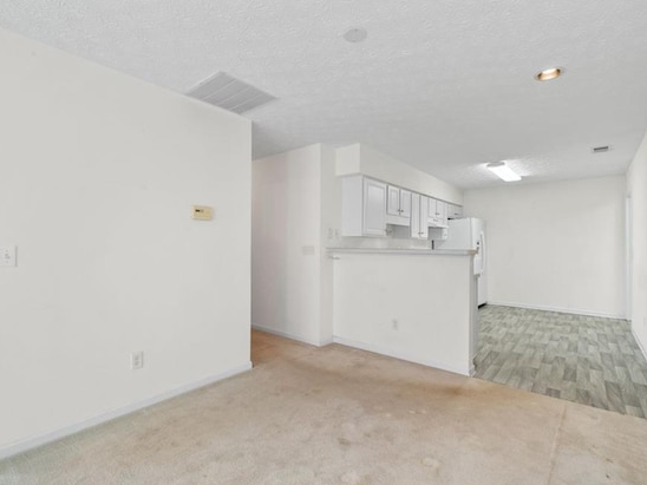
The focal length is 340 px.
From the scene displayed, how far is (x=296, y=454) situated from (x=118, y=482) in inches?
35.2

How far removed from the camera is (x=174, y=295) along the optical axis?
2.66 meters

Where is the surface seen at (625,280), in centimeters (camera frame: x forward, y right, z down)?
(534, 488, 61)

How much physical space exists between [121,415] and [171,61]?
241cm

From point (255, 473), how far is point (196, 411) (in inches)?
33.6

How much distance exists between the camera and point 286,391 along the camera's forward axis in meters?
2.74

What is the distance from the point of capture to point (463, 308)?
313 centimetres

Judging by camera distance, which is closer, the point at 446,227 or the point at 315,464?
the point at 315,464

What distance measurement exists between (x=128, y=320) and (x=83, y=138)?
4.08 ft

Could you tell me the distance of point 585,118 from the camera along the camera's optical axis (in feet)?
10.0

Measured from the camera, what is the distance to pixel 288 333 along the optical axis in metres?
4.28

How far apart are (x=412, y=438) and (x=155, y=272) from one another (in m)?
2.11

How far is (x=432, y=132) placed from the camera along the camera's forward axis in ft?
11.8

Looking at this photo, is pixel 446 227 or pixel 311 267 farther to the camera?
pixel 446 227

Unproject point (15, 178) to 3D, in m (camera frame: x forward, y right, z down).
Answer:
(1.97, -1.75, -0.36)

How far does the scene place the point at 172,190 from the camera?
2.66 metres

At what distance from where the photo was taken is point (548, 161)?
4.56 m

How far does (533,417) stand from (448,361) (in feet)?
3.15

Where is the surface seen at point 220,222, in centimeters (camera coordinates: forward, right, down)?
(297, -90, -17)

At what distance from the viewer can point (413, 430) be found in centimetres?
216

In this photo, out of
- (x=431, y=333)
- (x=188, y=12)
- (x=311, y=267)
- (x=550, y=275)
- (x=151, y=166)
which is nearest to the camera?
(x=188, y=12)

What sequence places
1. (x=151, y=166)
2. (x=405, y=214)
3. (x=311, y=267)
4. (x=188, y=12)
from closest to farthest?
1. (x=188, y=12)
2. (x=151, y=166)
3. (x=311, y=267)
4. (x=405, y=214)

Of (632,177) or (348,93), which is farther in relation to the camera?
(632,177)
